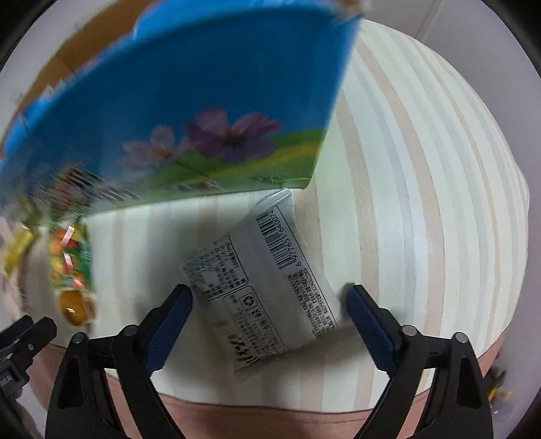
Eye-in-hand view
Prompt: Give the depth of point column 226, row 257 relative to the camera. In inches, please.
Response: 5.4

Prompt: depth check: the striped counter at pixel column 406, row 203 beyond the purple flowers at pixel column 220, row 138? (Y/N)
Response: Y

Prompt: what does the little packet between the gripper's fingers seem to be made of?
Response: shiny foil or plastic wrapper

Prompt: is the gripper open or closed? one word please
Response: open

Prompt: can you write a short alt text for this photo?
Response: a gripper reaches toward a small shiny packet on a striped surface, next to a blue box with purple flowers on it.

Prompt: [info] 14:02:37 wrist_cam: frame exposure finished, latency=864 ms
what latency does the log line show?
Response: the log line shows a latency of 864 ms.

